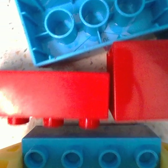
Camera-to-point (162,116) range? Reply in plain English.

The depth is 2.5in.

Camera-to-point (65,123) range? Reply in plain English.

The depth is 3.8in.

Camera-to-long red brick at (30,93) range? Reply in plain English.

The depth is 2.7in.

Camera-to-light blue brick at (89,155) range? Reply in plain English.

The depth is 2.9in.

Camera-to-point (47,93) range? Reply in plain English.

The depth is 2.7in.

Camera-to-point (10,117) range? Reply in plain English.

The depth is 2.7in.

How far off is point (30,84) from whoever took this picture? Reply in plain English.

Depth: 2.7in.

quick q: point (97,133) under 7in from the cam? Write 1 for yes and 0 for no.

1

